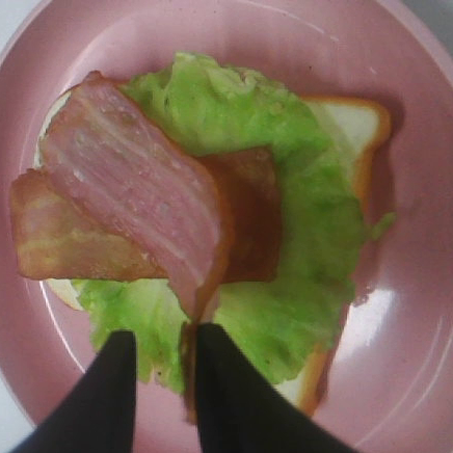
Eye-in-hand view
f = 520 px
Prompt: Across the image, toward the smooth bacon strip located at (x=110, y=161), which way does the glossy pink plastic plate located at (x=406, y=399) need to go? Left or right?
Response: left

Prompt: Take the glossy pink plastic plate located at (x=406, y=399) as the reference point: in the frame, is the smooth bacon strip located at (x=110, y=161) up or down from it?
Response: up

